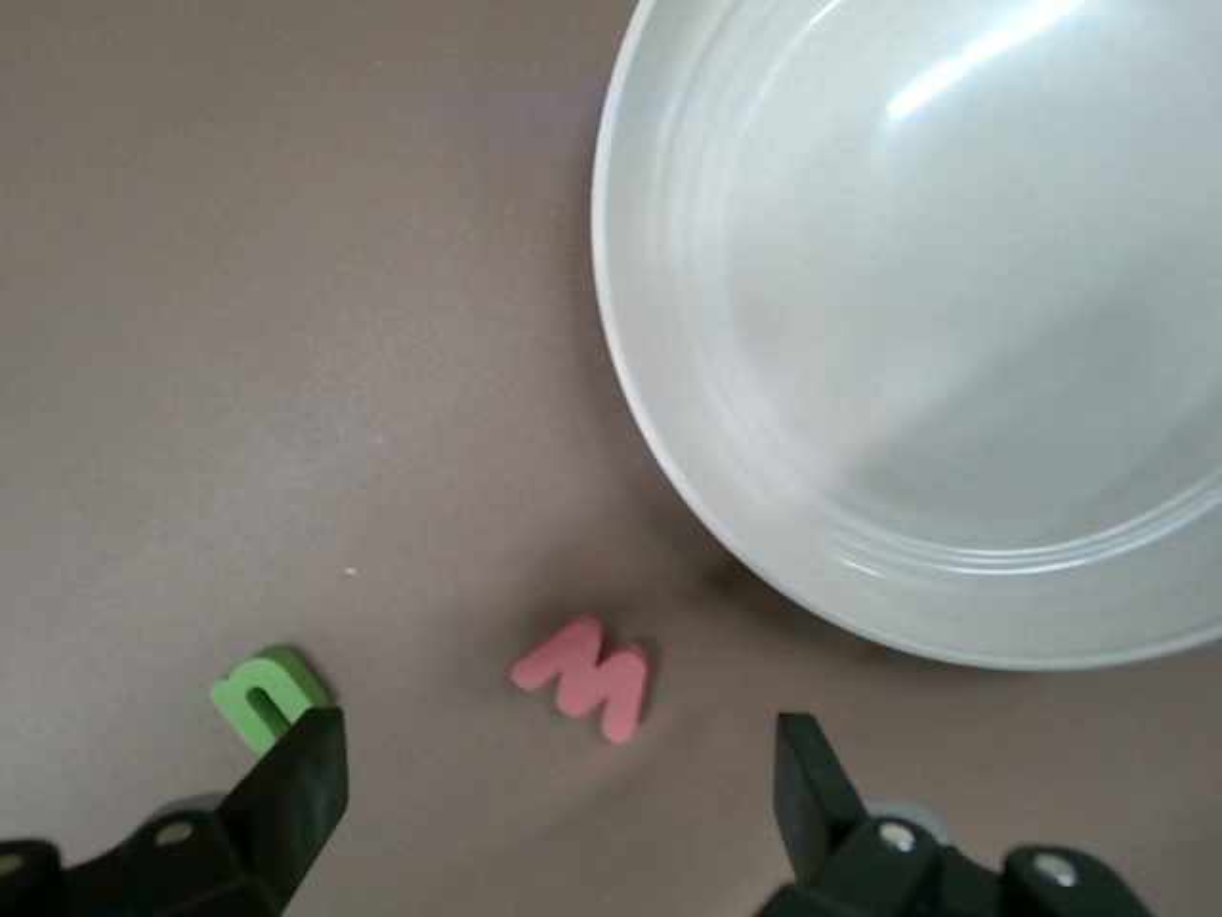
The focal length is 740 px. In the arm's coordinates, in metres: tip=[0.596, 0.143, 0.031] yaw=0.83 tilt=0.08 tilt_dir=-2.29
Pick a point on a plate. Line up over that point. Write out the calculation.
Plate: pixel (909, 237)
Spot straight below the gripper: (582, 674)
Error right in the image ≈ 0.079 m
Error up in the image ≈ 0.110 m
Image right, in the arm's axes = (cos(yaw), sin(yaw)) = (cos(0.83), sin(0.83)) = (0.675, 0.738)
Image up, in the arm's axes = (-sin(yaw), cos(yaw)) = (-0.738, 0.675)
Move = error right * image right + error up * image up = 0.079 * (0.675, 0.738) + 0.110 * (-0.738, 0.675) = (-0.028, 0.133) m
Goal = tip + move = (0.596, 0.143) + (-0.028, 0.133) = (0.568, 0.276) m
Length of the move = sqrt((-0.028)^2 + 0.133^2) = 0.136 m
Lined up before the move (within 0.02 m)? 0.136 >= 0.02, so no
